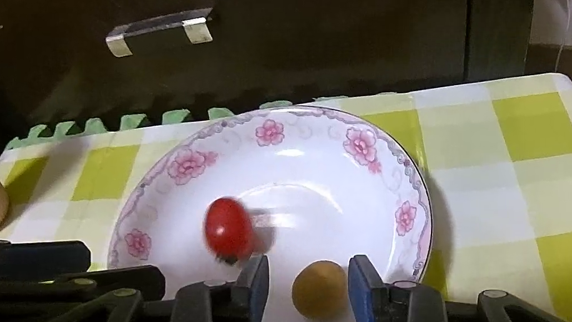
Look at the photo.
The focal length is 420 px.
The true width of the tomato is 2.8 centimeters.
The depth of the small tan-brown round fruit near x=319, y=287 is 19.3 centimeters.
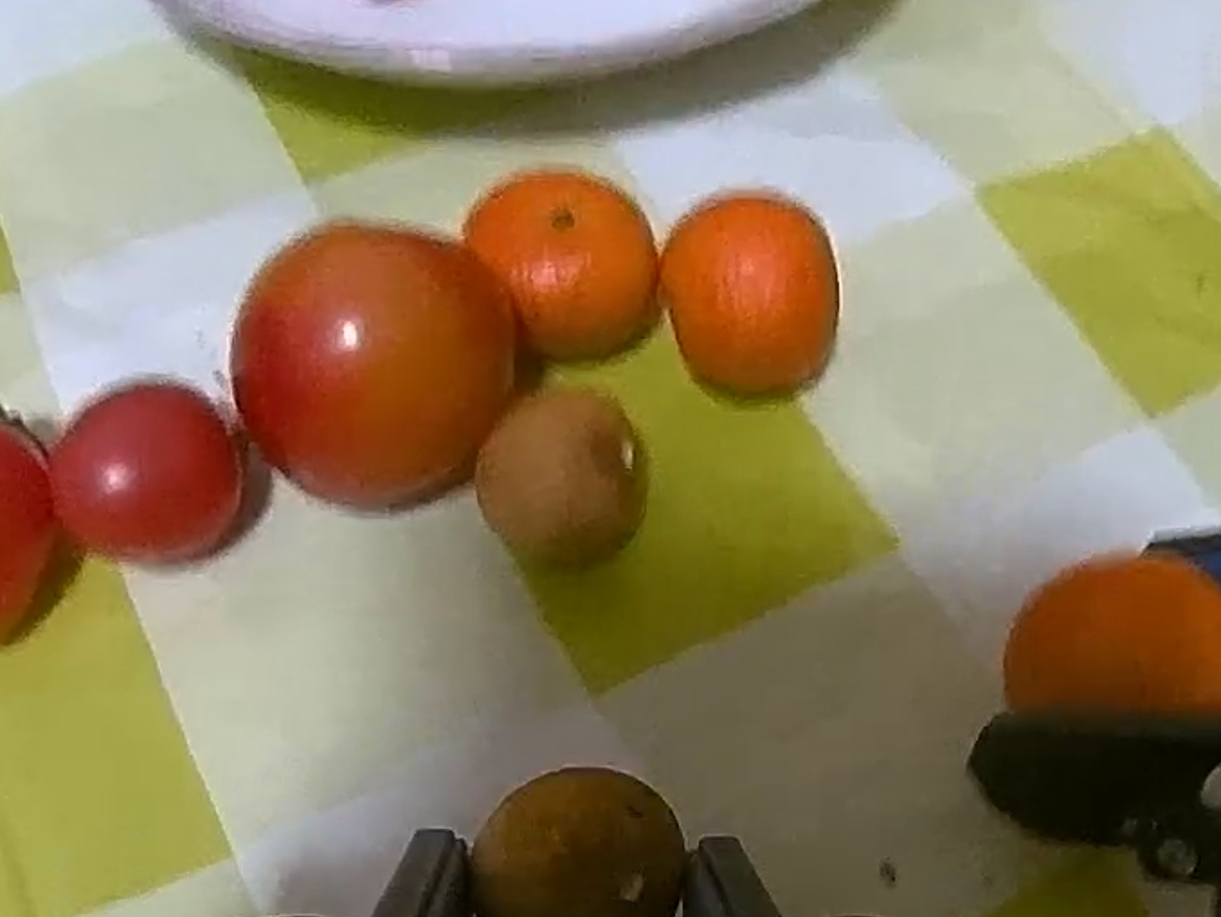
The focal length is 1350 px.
The true width of the red tomato near x=373, y=354 is 4.1 centimeters.
The depth of the brown fruit near x=573, y=867 is 14.4 centimeters.
